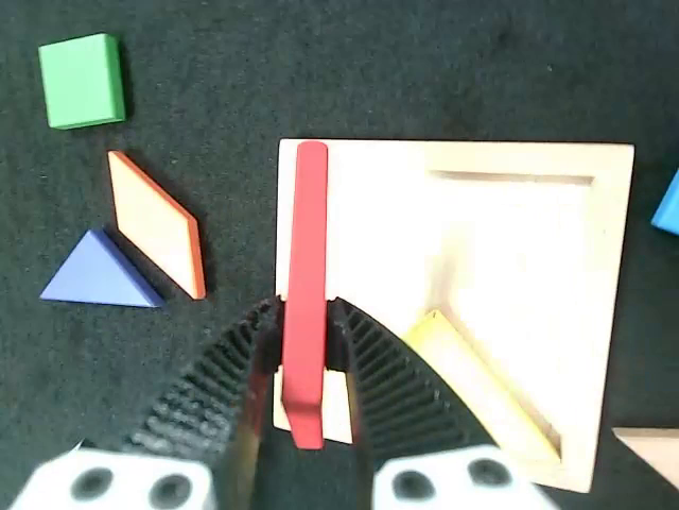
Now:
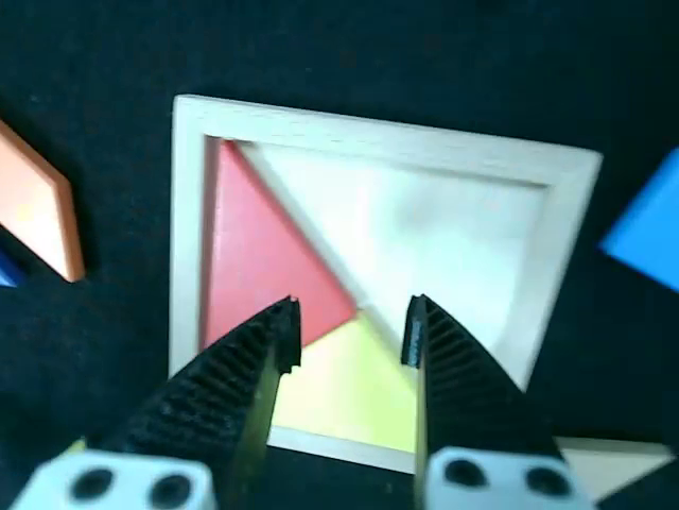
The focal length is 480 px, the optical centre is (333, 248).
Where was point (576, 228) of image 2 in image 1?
[627, 216]
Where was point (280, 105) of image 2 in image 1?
[355, 141]
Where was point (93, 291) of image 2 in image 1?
[211, 309]
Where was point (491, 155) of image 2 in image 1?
[535, 157]
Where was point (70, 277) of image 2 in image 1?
[195, 295]
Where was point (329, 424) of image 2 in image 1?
hidden
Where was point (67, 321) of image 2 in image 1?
[190, 339]
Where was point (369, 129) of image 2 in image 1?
[427, 148]
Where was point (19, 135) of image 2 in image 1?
[162, 188]
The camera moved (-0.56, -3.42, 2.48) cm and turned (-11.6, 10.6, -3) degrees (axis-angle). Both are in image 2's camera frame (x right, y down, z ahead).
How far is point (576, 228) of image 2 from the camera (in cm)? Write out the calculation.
Match in image 1: (627, 216)
Lens distortion: small
Without the rotation = (627, 216) rotated by (11.6, -10.6, 3) degrees = (526, 135)
Parallax in y = 135 - 228 = -93 px
Pixels from centre = 135 - 248 = -113 px
Depth = (focal length * move down - pixels from centre * move ahead) / parallax = (480 * (-3.42) - (-113) * 2.48) / (-93) = (-1641.6 - (-280.24)) / (-93) = -1361.36 / (-93) = 14.6 cm
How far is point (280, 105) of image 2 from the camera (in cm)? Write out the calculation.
Match in image 1: (355, 141)
Lens distortion: small
Without the rotation = (355, 141) rotated by (11.6, -10.6, 3) degrees = (273, 30)
Parallax in y = 30 - 105 = -75 px
Pixels from centre = 30 - 248 = -218 px
Depth = (focal length * move down - pixels from centre * move ahead) / parallax = (480 * (-3.42) - (-218) * 2.48) / (-75) = (-1641.6 - (-540.64)) / (-75) = -1100.96 / (-75) = 14.7 cm
